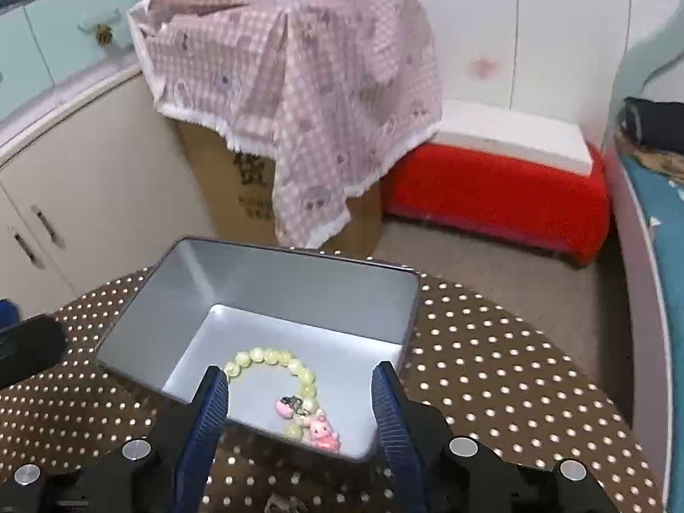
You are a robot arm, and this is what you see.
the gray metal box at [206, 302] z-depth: 26.1 cm
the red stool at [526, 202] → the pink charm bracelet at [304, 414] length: 112.5 cm
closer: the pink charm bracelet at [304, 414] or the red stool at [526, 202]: The pink charm bracelet
